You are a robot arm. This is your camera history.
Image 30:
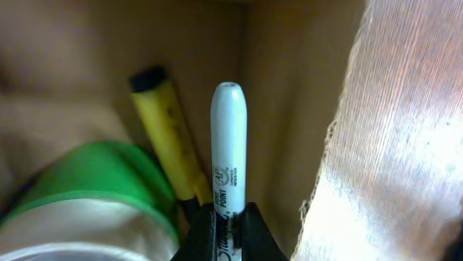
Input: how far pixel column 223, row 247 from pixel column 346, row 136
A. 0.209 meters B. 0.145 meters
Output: B. 0.145 meters
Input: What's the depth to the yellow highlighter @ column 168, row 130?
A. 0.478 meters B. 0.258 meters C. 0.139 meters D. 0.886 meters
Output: C. 0.139 meters
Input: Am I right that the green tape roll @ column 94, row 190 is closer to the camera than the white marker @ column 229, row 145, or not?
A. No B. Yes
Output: A. No
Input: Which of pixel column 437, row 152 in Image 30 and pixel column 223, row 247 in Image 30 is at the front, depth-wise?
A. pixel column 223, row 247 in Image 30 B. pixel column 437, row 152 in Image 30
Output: A. pixel column 223, row 247 in Image 30
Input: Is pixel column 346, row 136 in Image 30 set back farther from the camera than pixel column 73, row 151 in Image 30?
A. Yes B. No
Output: A. Yes
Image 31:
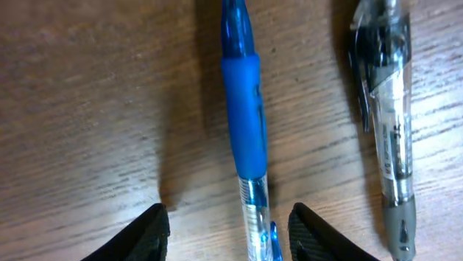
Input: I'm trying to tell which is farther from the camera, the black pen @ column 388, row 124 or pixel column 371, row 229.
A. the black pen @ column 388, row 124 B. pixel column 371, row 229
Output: B. pixel column 371, row 229
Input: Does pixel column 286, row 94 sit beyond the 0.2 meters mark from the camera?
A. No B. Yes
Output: A. No
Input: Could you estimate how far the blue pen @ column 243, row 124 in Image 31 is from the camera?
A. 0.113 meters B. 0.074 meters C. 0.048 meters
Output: B. 0.074 meters
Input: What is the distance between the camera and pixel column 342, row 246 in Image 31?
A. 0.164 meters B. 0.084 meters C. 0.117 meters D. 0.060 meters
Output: D. 0.060 meters
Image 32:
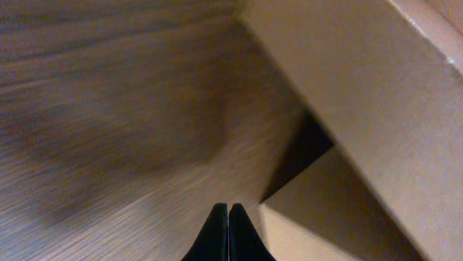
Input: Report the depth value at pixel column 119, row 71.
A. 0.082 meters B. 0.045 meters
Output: A. 0.082 meters
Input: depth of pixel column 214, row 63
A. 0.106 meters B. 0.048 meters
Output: A. 0.106 meters
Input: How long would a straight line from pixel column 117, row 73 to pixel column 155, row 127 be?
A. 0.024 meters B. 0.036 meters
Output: A. 0.024 meters
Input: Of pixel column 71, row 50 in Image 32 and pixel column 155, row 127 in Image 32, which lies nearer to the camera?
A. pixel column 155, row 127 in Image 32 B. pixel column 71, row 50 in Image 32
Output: B. pixel column 71, row 50 in Image 32
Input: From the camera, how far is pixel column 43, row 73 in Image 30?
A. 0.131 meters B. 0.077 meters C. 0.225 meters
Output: A. 0.131 meters
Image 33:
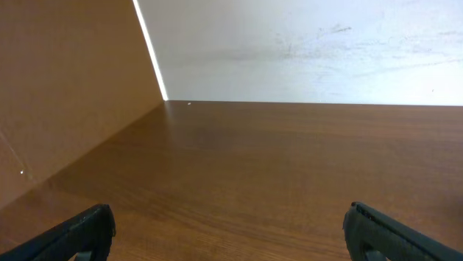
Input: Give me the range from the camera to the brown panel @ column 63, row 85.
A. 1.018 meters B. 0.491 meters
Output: B. 0.491 meters
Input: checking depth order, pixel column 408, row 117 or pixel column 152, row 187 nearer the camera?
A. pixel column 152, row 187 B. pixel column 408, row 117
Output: A. pixel column 152, row 187
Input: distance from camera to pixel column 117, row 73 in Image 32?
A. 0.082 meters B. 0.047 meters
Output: A. 0.082 meters
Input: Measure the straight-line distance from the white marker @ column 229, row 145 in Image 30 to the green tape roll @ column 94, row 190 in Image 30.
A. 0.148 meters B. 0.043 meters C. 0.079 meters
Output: C. 0.079 meters
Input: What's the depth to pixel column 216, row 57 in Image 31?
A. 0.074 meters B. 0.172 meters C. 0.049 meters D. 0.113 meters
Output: A. 0.074 meters
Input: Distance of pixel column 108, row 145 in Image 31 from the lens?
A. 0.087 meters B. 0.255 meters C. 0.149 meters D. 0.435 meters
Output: A. 0.087 meters
